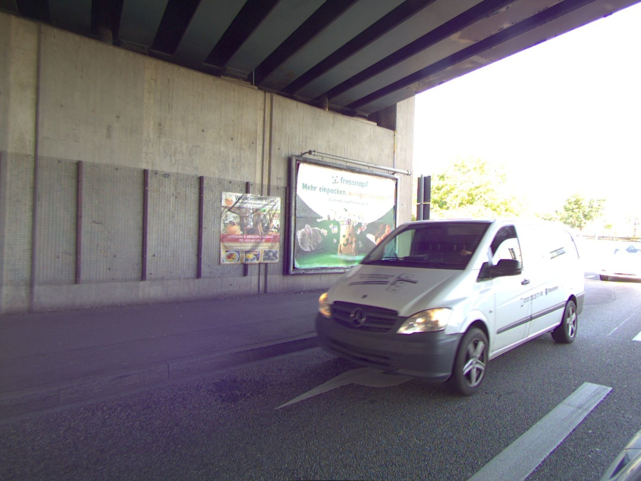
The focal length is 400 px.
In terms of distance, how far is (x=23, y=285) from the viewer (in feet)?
21.1

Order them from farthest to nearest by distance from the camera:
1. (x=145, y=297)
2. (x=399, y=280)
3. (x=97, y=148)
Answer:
(x=145, y=297) > (x=97, y=148) > (x=399, y=280)

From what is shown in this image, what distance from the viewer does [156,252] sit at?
25.2 feet

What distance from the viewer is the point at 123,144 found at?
721 cm

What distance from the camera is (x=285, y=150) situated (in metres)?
9.41

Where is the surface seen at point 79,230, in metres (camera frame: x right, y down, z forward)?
(-4.06, -0.16, 6.82)

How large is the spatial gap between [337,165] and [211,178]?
339 cm

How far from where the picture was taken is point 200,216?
8.13 m

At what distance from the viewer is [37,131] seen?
6.47 metres

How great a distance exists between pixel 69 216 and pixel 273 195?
401 centimetres

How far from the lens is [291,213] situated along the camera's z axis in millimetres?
9410

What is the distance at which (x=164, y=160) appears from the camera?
7.67m

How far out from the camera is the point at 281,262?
9.40 metres

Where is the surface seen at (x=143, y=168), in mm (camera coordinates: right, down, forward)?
(-3270, -1294, 7439)

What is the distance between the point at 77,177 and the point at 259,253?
12.1 ft

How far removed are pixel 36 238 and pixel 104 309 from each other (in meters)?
1.50

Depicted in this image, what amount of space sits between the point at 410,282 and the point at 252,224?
530cm

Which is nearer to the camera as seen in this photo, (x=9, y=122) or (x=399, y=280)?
(x=399, y=280)

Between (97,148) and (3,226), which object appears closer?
(3,226)

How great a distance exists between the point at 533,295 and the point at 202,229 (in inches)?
238

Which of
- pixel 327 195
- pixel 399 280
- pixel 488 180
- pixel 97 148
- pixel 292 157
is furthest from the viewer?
pixel 488 180

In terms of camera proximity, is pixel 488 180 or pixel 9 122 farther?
pixel 488 180

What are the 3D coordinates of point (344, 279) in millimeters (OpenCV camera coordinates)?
(311, 482, 5048)
